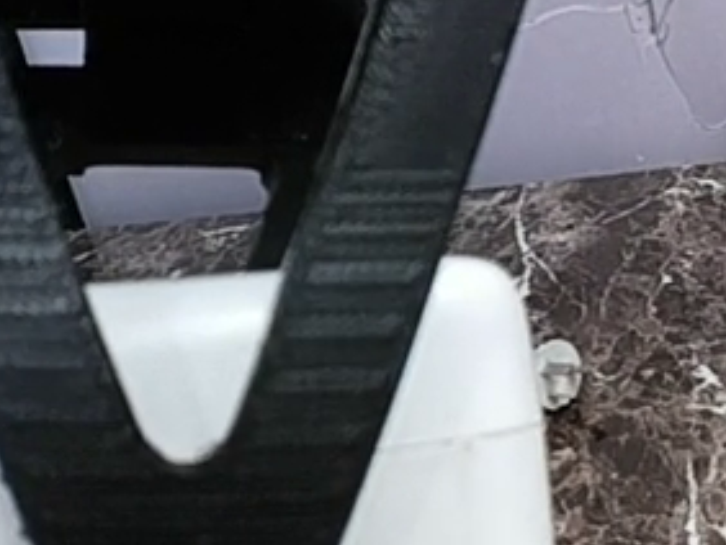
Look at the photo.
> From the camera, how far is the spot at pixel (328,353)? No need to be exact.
Looks like 2 inches.
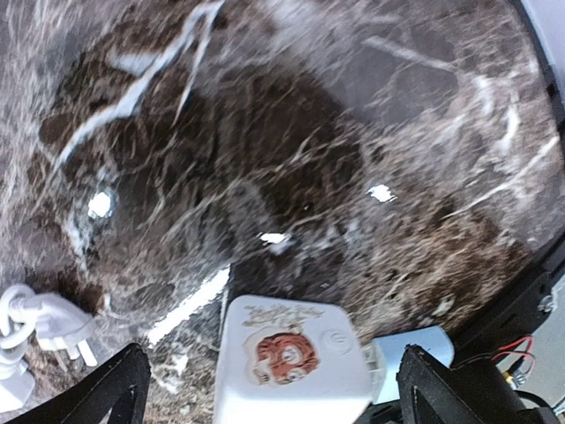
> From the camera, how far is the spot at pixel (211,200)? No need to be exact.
Looks like 5 inches.
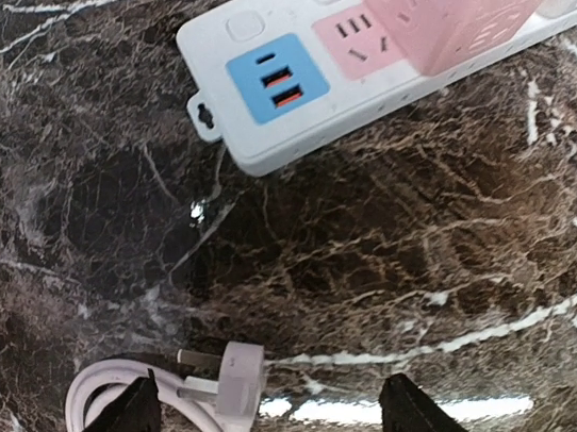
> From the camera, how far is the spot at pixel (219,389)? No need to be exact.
Looks like 5 inches.
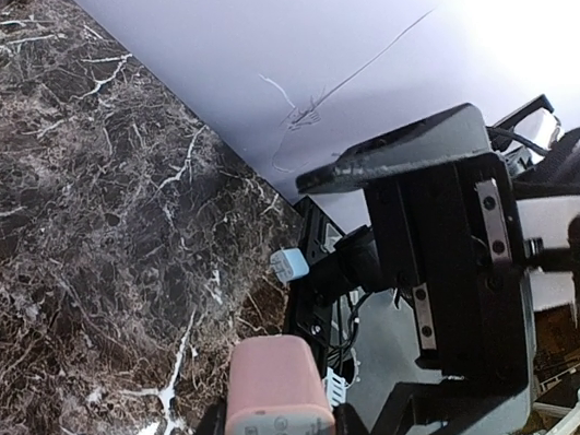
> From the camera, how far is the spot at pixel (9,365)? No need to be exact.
Looks like 8 inches.
